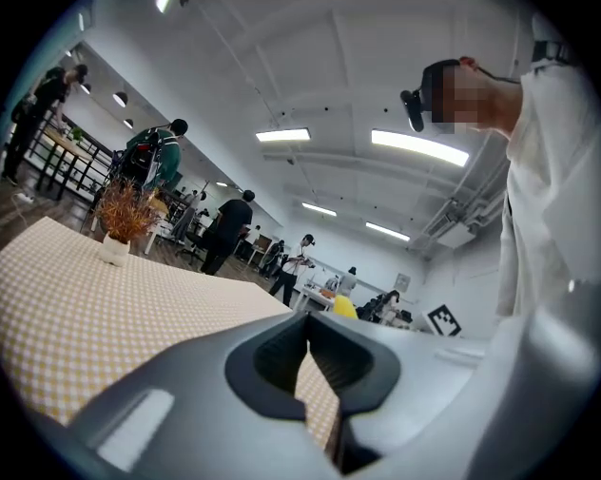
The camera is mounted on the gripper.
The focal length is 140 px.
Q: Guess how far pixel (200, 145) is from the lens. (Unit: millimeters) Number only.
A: 2530
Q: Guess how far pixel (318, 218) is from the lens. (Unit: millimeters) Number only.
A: 5321
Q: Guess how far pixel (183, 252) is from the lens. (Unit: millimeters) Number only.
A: 2503
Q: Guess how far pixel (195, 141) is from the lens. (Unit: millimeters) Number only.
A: 2398
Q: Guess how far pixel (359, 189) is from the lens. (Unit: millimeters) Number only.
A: 3438
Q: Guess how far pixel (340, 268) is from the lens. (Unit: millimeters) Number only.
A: 4661
